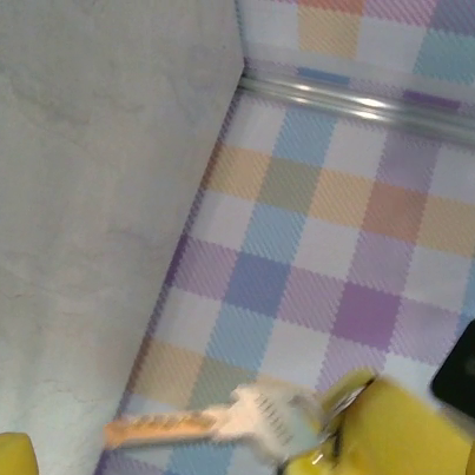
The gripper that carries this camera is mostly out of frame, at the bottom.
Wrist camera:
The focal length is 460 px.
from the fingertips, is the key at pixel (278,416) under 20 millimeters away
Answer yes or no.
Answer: No.
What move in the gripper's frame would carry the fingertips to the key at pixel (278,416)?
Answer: 9 millimeters to the right; 22 millimeters down; 36 millimeters forward.
